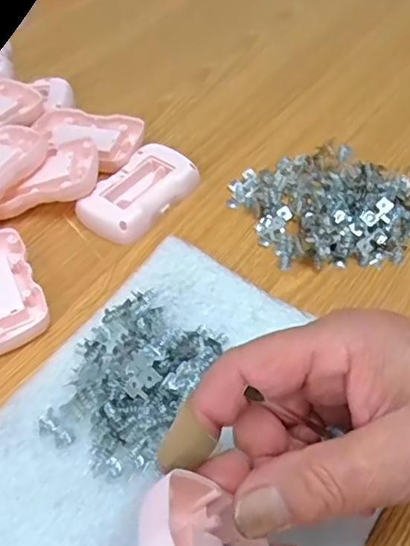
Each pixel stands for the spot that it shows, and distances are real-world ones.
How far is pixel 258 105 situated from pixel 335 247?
184 mm

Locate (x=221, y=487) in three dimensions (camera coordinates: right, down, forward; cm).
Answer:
(0.6, 7.6, 20.1)

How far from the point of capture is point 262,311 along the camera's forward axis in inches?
13.04

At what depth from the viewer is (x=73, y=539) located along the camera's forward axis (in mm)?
260

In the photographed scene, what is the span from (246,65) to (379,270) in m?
0.263

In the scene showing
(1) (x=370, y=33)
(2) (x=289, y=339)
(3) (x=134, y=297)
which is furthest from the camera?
(1) (x=370, y=33)

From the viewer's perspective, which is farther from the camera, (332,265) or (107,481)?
(332,265)

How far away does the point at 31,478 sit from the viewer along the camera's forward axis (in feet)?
0.919

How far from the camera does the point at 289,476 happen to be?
0.582 feet

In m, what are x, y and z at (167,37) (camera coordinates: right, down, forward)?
(-0.037, -0.235, 0.554)

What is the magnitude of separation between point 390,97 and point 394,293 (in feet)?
0.671

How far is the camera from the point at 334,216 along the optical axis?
36.6cm

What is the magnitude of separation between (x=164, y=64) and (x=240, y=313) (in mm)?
300

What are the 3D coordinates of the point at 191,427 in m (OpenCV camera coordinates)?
(-0.005, 0.054, 0.199)

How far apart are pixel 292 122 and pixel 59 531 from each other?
13.72 inches

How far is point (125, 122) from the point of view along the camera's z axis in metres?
0.450

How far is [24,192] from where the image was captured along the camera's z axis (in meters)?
0.402

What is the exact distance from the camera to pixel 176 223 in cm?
39.4

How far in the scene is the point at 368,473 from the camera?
0.175 metres

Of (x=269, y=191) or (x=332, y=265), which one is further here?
(x=269, y=191)

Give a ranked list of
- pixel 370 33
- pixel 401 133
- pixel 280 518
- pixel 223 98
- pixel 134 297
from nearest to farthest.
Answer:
pixel 280 518 < pixel 134 297 < pixel 401 133 < pixel 223 98 < pixel 370 33

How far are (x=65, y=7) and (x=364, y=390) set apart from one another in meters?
0.561

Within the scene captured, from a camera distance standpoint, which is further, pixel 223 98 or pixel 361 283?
pixel 223 98
